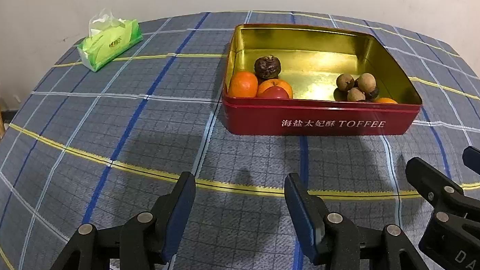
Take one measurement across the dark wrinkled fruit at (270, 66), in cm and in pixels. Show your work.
Physical span ≈ 3.7 cm
Edge pixels: (254, 69), (280, 65)
Span in the image = √((280 - 254)² + (69 - 65)²) = 26 px
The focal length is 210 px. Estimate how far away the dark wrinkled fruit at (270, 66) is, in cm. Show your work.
Distance from the camera = focal length × physical span / span in the image = 210 × 3.7 / 26 = 29.9 cm
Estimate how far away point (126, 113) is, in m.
0.264
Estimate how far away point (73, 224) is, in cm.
15.8
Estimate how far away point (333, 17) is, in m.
0.455
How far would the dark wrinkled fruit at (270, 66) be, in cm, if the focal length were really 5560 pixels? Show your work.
Distance from the camera = focal length × physical span / span in the image = 5560 × 3.7 / 26 = 791.2 cm
